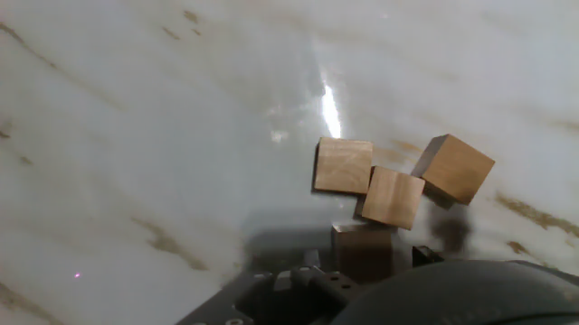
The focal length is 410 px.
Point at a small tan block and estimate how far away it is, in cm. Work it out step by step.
Pixel: (345, 154)
Edges: (318, 163), (370, 168)
Span in pixels = √((370 - 318)² + (168 - 163)²) = 52 px
Actual span ≈ 2.7 cm
Depth = focal length · actual span / span in pixels = 410 · 2.7 / 52 = 21.3 cm
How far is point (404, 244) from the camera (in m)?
0.235
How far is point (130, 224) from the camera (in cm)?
23.5
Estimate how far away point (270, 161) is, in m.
0.238
